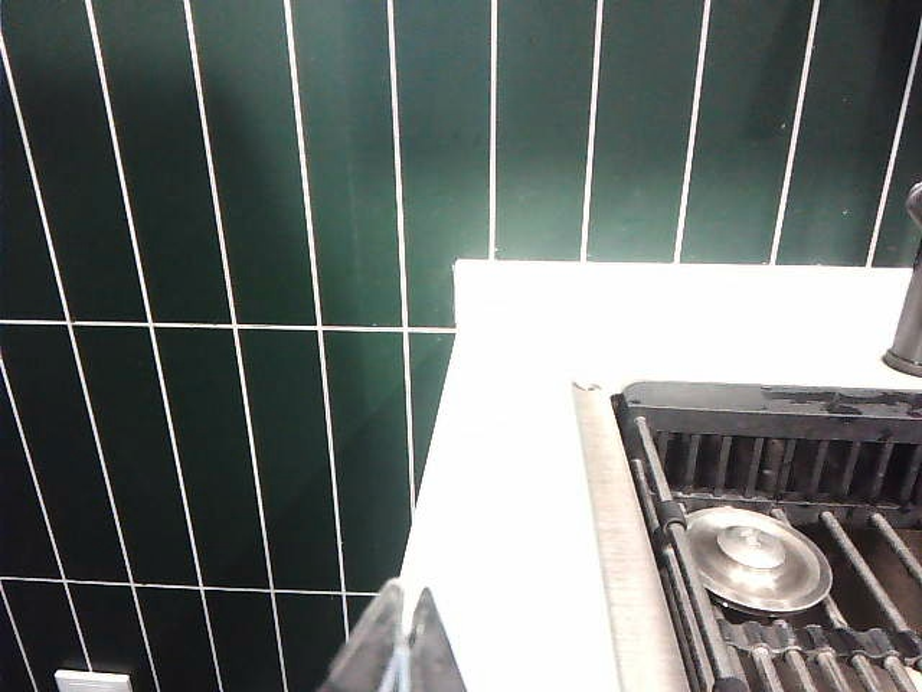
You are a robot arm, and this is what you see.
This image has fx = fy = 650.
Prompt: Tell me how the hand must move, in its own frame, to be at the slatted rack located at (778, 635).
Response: Right: 16.3 cm, down: 21.0 cm and forward: 15.9 cm

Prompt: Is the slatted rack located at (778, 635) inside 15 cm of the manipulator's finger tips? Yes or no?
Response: No

